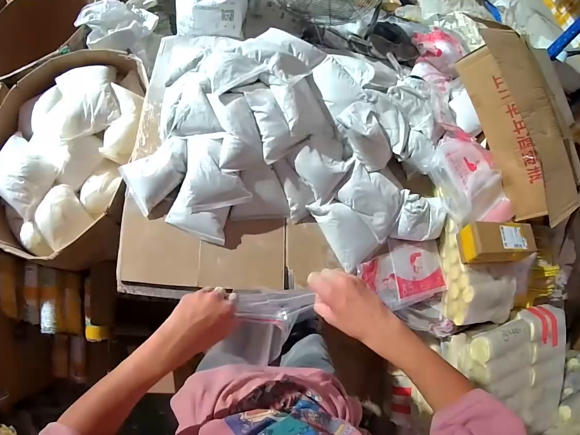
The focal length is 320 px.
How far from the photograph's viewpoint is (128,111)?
3.126ft

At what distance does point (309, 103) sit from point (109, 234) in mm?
713

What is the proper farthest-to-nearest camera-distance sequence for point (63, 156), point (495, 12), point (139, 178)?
point (495, 12), point (63, 156), point (139, 178)

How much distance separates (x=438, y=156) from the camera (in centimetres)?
89.2

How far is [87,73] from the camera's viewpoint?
871 millimetres

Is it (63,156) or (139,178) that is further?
(63,156)

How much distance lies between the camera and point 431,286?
930 millimetres

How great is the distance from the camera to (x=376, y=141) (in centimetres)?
86.5

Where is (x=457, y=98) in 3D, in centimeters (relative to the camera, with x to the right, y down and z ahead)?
(71.2, -49.1, 112.3)

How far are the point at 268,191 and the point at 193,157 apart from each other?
0.22 metres

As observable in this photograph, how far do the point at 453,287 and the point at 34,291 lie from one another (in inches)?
58.31

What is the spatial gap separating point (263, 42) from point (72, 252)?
85.7 centimetres

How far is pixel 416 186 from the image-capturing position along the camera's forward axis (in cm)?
100.0

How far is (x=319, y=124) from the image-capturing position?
88.1 cm

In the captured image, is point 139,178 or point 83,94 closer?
point 139,178

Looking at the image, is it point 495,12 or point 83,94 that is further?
point 495,12

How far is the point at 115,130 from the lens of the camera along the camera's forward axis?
928mm

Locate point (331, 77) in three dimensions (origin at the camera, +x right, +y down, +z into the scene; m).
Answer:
(0.134, -0.429, 0.905)

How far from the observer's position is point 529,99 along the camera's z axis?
0.64 meters

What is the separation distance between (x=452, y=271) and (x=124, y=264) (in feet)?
3.21

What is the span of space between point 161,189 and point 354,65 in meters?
0.73

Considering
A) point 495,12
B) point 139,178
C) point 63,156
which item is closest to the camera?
point 139,178

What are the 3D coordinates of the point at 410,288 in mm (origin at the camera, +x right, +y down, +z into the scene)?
(381, 222, 923)
